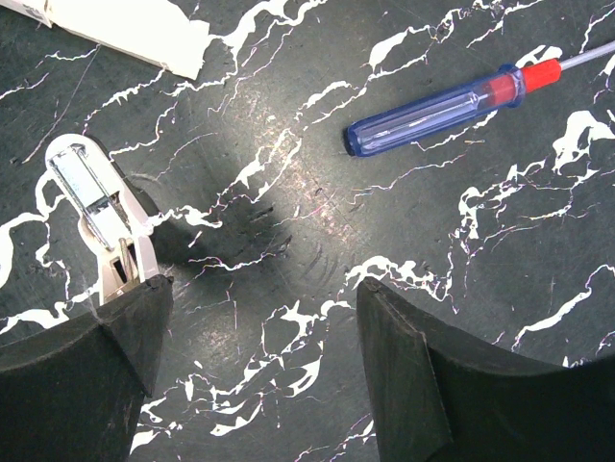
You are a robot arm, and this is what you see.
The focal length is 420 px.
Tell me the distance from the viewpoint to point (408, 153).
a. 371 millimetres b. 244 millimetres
b
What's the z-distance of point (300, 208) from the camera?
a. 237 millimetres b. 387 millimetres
a
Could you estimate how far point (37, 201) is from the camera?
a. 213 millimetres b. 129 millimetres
a
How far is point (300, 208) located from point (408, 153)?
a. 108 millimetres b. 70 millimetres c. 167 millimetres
b
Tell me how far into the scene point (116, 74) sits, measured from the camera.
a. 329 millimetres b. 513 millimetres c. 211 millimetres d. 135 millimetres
c
